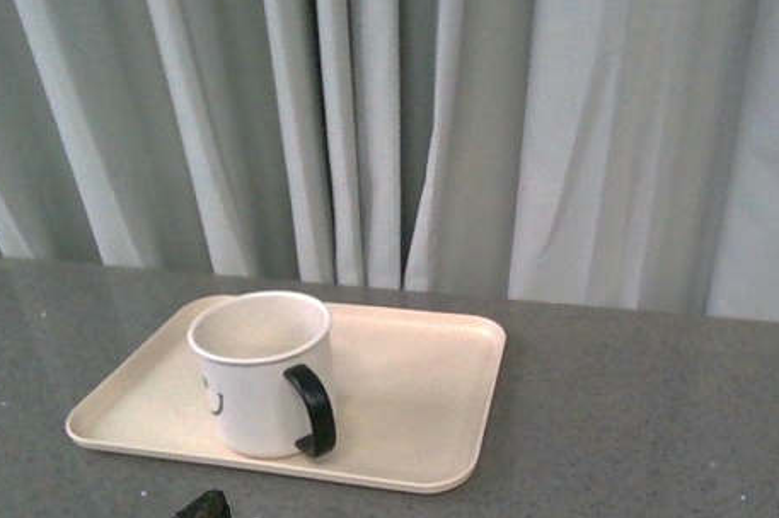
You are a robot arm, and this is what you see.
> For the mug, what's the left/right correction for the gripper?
13 cm to the left, more or less.
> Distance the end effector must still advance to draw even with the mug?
29 cm.
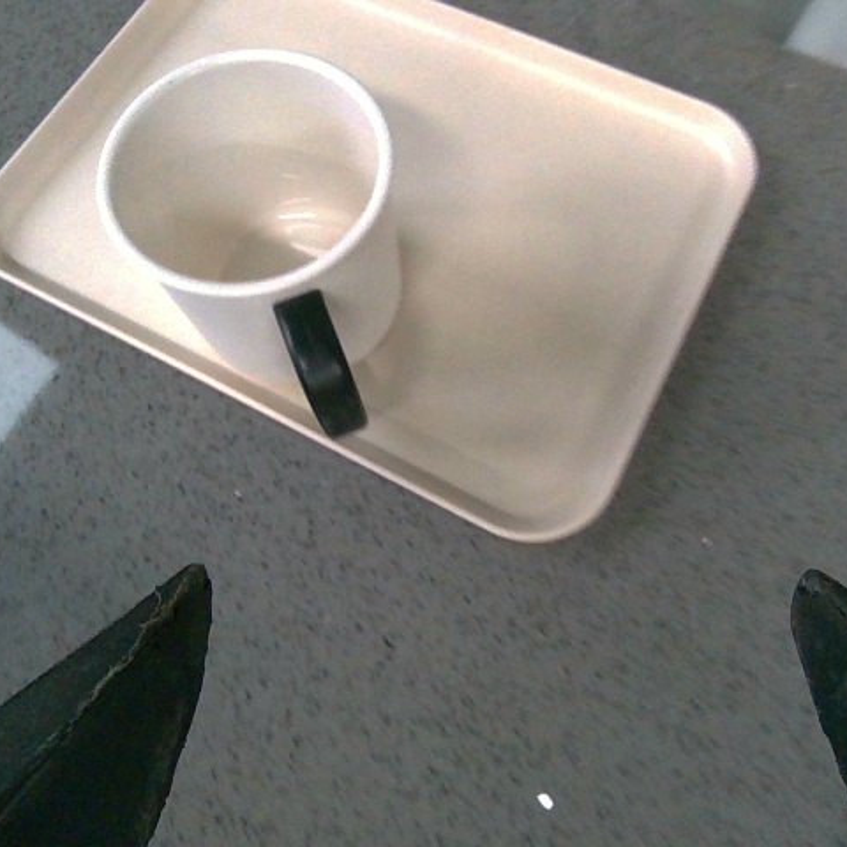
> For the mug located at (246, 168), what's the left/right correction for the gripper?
9 cm to the left, more or less.
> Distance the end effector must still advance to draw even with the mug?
21 cm.
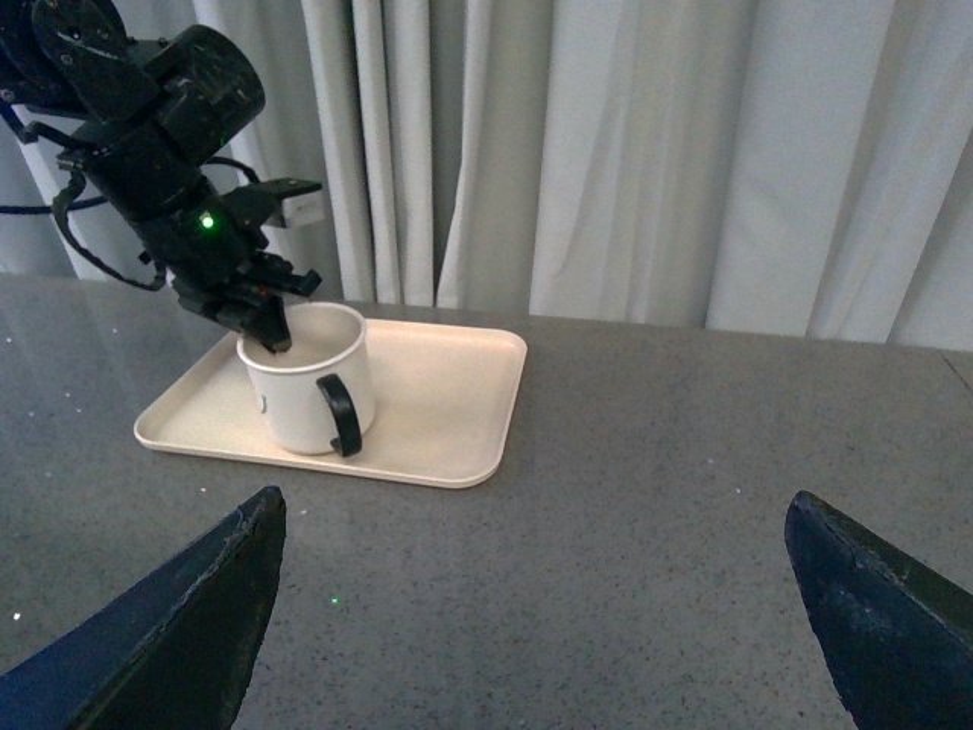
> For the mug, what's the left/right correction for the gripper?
13 cm to the left, more or less.
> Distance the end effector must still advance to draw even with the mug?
29 cm.
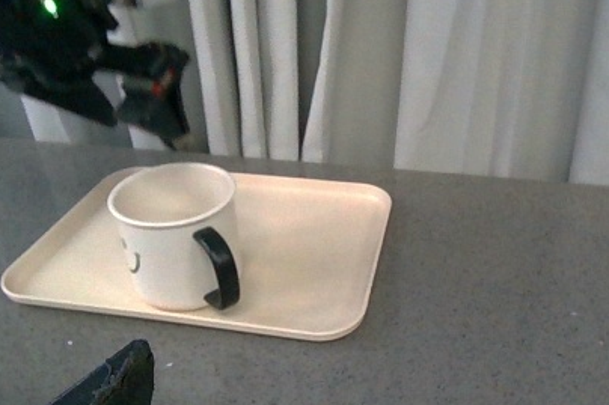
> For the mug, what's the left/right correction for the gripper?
15 cm to the left, more or less.
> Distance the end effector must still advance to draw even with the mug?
29 cm.
